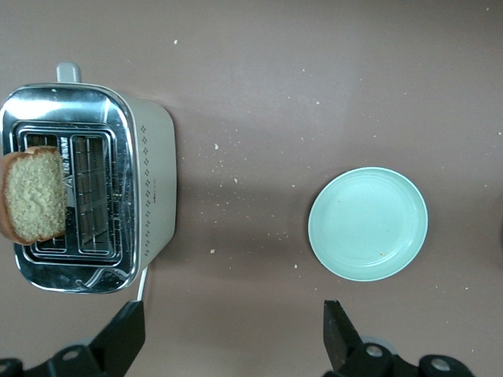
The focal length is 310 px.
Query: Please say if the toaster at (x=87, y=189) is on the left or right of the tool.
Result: Pretty sure it's left.
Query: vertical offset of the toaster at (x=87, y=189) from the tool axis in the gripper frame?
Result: It's 48mm up.
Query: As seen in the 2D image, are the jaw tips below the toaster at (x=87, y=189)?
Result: Yes.
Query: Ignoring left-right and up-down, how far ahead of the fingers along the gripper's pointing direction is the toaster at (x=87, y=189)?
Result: Approximately 196mm.
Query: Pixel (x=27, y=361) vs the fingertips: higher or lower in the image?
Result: Pixel (x=27, y=361) is lower in the image.
